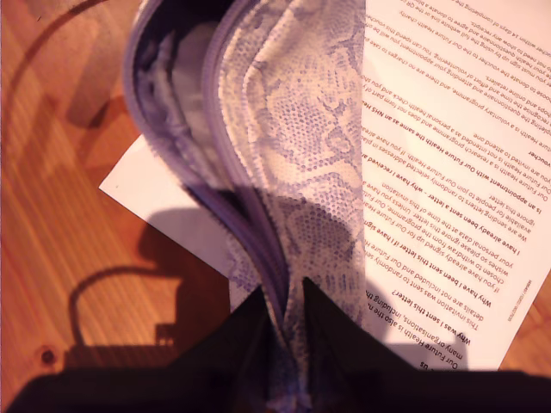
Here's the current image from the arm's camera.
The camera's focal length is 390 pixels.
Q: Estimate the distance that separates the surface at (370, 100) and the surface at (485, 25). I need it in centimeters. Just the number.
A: 8.2
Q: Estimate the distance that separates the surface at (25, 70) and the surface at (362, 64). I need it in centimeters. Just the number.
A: 18.3
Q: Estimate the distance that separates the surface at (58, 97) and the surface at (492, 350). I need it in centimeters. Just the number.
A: 25.3
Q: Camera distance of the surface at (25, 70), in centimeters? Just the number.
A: 21.3
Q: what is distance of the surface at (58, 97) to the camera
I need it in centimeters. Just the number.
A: 21.0
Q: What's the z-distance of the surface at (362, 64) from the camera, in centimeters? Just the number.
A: 21.2
